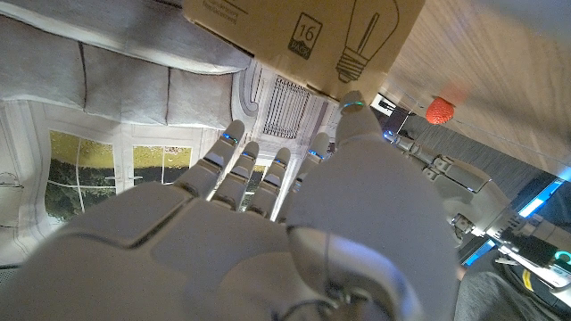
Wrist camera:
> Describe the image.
A grey robotic hand reaches toward a cardboard box printed with a light bulb, with a small red object on a wooden surface nearby and a sofa and windows in the background.
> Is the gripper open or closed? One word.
Open
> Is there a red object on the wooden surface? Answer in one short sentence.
Yes, there is a small red object on the wooden surface.
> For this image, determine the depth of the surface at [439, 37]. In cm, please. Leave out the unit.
17.5
